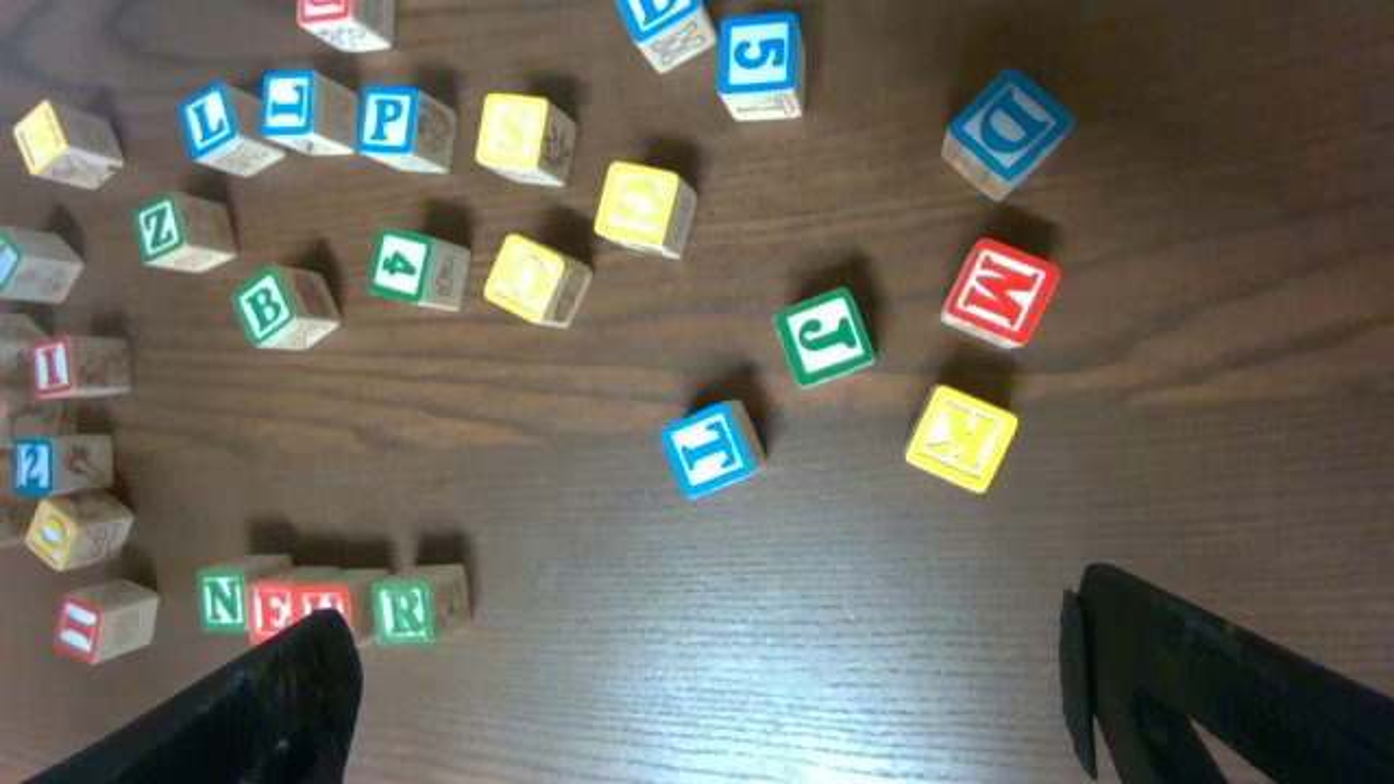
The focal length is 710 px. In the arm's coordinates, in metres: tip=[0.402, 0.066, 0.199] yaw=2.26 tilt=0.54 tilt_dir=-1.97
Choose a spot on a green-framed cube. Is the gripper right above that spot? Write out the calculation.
Green-framed cube: pixel (820, 327)
Where the gripper would land: (823, 494)
Offset right in the picture ≈ 0.001 m
Offset up in the picture ≈ 0.065 m
Picture right, in the arm's axes = (cos(yaw), sin(yaw)) = (cos(2.26), sin(2.26)) = (-0.636, 0.772)
Picture up, in the arm's axes = (-sin(yaw), cos(yaw)) = (-0.772, -0.636)
Move = offset right × picture right + offset up × picture up = 0.001 × (-0.636, 0.772) + 0.065 × (-0.772, -0.636) = (-0.051, -0.041) m
Target = tip + move = (0.402, 0.066) + (-0.051, -0.041) = (0.351, 0.025) m
Distance to move = √((-0.051)² + (-0.041)²) = 0.065 m
Lined up (within 0.02 m)? 0.065 ≥ 0.02, so no
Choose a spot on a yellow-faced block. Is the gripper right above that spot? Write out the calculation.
Yellow-faced block: pixel (965, 427)
Where the gripper would land: (823, 494)
Offset right in the picture ≈ 0.052 m
Offset up in the picture ≈ 0.028 m
Picture right, in the arm's axes = (cos(yaw), sin(yaw)) = (cos(2.26), sin(2.26)) = (-0.636, 0.772)
Picture up, in the arm's axes = (-sin(yaw), cos(yaw)) = (-0.772, -0.636)
Move = offset right × picture right + offset up × picture up = 0.052 × (-0.636, 0.772) + 0.028 × (-0.772, -0.636) = (-0.055, 0.022) m
Target = tip + move = (0.402, 0.066) + (-0.055, 0.022) = (0.347, 0.088) m
Distance to move = √((-0.055)² + 0.022²) = 0.059 m
Lined up (within 0.02 m)? 0.059 ≥ 0.02, so no
